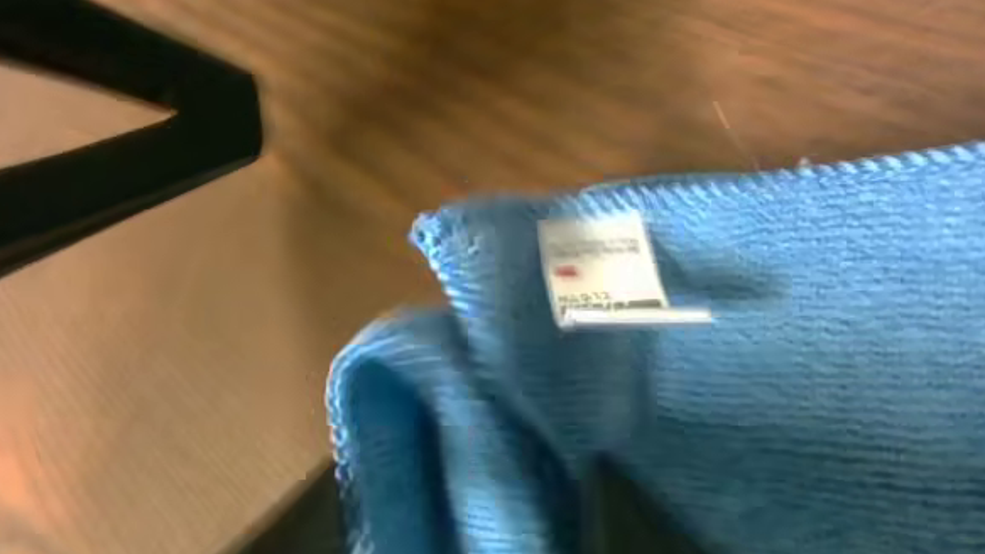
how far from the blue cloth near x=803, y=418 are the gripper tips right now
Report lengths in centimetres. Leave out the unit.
8.0
